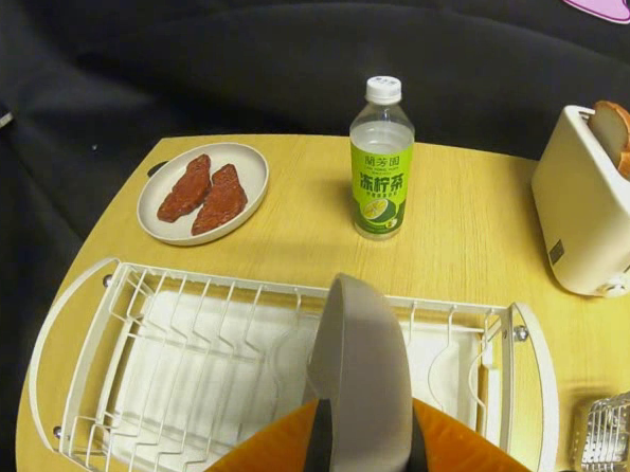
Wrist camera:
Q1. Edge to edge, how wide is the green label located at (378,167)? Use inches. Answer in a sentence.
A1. Edge to edge, the green label located at (378,167) spans 2.2 in.

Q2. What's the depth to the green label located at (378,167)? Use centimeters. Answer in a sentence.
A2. The distance from the camera to the green label located at (378,167) is 31.1 cm.

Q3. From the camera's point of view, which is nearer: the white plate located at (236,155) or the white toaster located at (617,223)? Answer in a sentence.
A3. The white plate located at (236,155) and the white toaster located at (617,223) differ in depth, and the closer of them is the white toaster.

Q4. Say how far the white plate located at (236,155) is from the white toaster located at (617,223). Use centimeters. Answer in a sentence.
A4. A straight line from the white plate located at (236,155) to the white toaster located at (617,223) would be 51.1 cm long.

